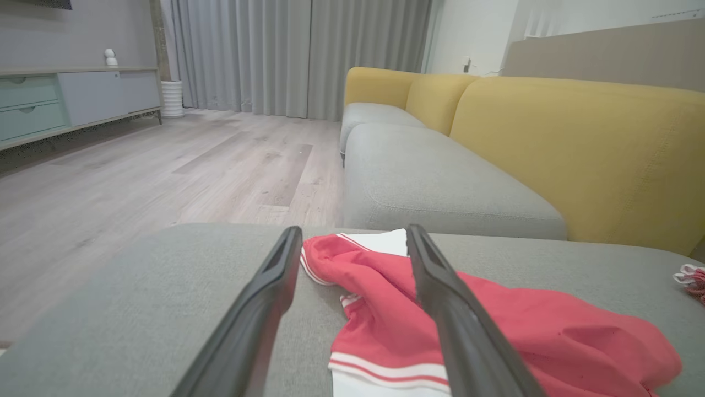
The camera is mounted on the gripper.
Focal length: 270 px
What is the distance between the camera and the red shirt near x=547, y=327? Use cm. Depth: 23.0 cm.
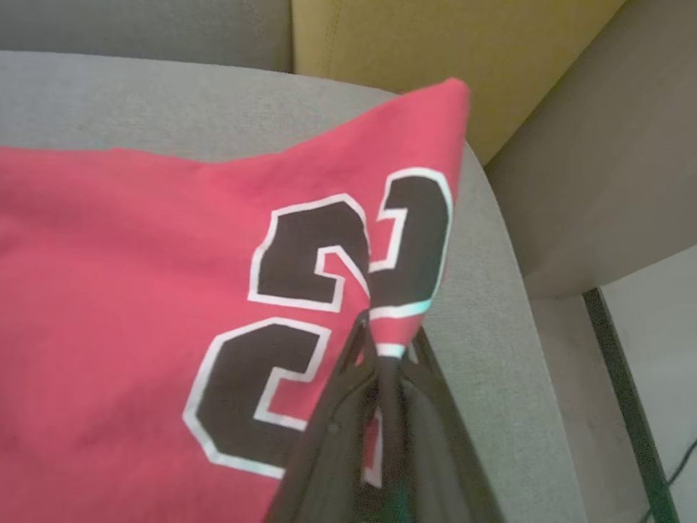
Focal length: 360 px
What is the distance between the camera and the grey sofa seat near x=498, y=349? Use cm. Depth: 23.7 cm.
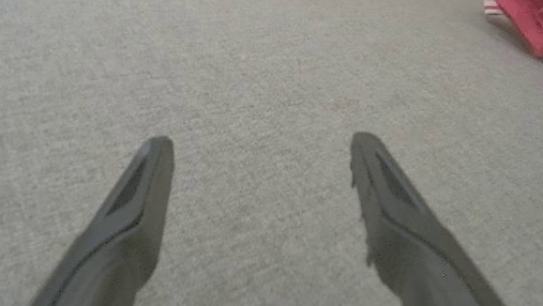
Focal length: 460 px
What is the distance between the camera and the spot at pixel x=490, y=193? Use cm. Depth: 18.3 cm.
